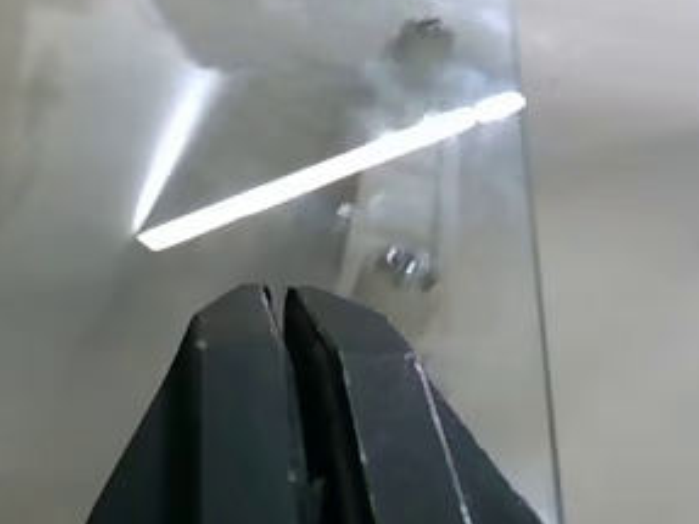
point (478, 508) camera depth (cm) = 6.7
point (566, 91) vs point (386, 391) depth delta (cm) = 26.2
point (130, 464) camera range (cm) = 7.1
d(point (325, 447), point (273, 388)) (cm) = 0.6
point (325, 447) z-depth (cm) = 6.9
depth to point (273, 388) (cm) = 7.2
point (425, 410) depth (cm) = 7.5
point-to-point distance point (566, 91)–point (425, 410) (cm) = 28.0
